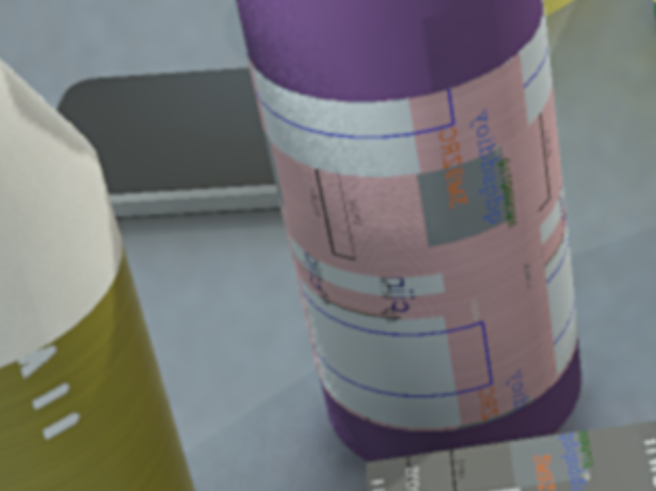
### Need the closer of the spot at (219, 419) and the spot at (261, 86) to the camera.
spot at (261, 86)

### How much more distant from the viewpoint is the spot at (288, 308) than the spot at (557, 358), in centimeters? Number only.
6.6

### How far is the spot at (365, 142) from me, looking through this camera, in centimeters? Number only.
34.6

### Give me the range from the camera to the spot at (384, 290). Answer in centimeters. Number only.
36.9

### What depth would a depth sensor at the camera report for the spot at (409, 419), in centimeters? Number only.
39.2

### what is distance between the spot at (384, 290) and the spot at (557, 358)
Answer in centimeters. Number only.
5.2

